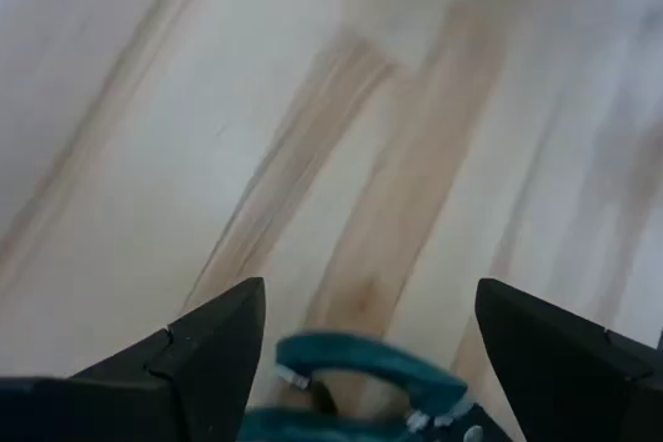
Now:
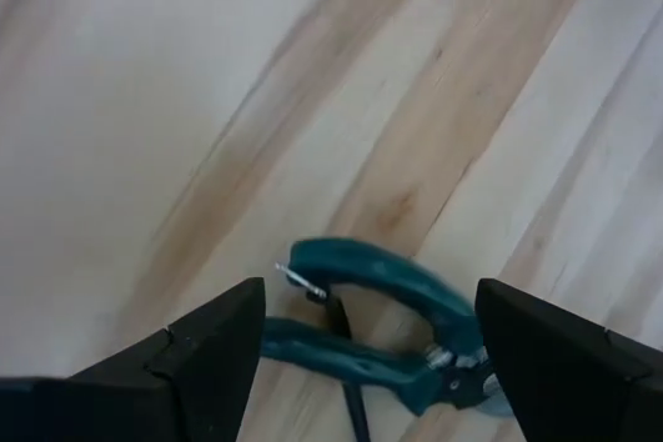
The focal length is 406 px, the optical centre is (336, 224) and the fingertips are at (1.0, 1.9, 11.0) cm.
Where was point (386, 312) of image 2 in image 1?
[365, 389]
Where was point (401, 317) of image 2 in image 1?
[379, 391]
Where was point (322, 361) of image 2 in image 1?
[312, 438]
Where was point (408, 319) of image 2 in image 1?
[386, 391]
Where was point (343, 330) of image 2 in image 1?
[330, 408]
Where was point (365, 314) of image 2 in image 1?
[347, 393]
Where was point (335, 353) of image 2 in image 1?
[323, 430]
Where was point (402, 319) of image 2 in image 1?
[381, 392]
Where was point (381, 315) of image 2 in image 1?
[361, 392]
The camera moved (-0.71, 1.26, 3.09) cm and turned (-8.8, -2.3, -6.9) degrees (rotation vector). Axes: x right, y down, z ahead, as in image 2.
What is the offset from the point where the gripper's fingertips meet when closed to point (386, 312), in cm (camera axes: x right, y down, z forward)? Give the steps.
Same point in image 1: (365, 389)
Lens distortion: small
Corrected for the turn = (365, 389) rotated by (8.8, 2.3, 6.9) degrees = (364, 324)
Shift in x = 364 − 386 = -22 px
Pixels from centre = 364 − 336 = 28 px
Depth = (focal length × move right − pixels from centre × move ahead) ÷ shift = (406 × (-0.71) − 28 × 3.09) ÷ (-22) = (-288.26 − 86.52) ÷ (-22) = -374.78 ÷ (-22) = 17.0 cm
Right of the camera = (x − centre x) × depth ÷ focal length = (386 − 336) × 17.0 ÷ 406 = 2.1 cm
Down from the camera = (y − centre y) × depth ÷ focal length = (312 − 224) × 17.0 ÷ 406 = 3.7 cm
Offset = (right, down, depth) − fingertips = (2.1, 3.7, 17.0) − (1.0, 1.9, 11.0) = (1.1, 1.8, 6.0) cm
Would the fingertips close on that exact spot? no
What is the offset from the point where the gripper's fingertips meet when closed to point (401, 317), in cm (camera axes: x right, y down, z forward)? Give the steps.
Same point in image 1: (379, 391)
Lens distortion: small
Corrected for the turn = (379, 391) rotated by (8.8, 2.3, 6.9) degrees = (377, 327)
Shift in x = 377 − 401 = -24 px
Pixels from centre = 377 − 336 = 41 px
Depth = (focal length × move right − pixels from centre × move ahead) ÷ shift = (406 × (-0.71) − 41 × 3.09) ÷ (-24) = (-288.26 − 126.69) ÷ (-24) = -414.95 ÷ (-24) = 17.3 cm
Right of the camera = (x − centre x) × depth ÷ focal length = (401 − 336) × 17.3 ÷ 406 = 2.8 cm
Down from the camera = (y − centre y) × depth ÷ focal length = (317 − 224) × 17.3 ÷ 406 = 4.0 cm
Offset = (right, down, depth) − fingertips = (2.8, 4.0, 17.3) − (1.0, 1.9, 11.0) = (1.8, 2.1, 6.3) cm
Would the fingertips close on that exact spot? no
